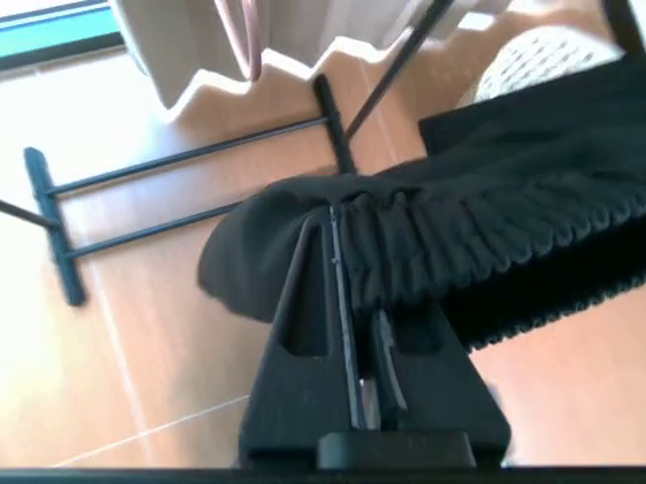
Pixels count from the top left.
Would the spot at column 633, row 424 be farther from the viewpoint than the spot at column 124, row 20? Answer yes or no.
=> Yes.
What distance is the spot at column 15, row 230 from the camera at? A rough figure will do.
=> 1075 millimetres.
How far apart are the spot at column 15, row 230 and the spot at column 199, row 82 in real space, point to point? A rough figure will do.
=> 602 millimetres.
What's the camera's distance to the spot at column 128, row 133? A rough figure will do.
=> 1142 millimetres.
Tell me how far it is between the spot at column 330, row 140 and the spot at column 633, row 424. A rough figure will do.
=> 1250 millimetres.
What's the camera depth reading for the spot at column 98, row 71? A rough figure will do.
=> 1138 millimetres.
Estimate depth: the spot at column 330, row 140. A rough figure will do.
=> 1252 millimetres.
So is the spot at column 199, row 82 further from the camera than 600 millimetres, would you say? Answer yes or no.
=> Yes.
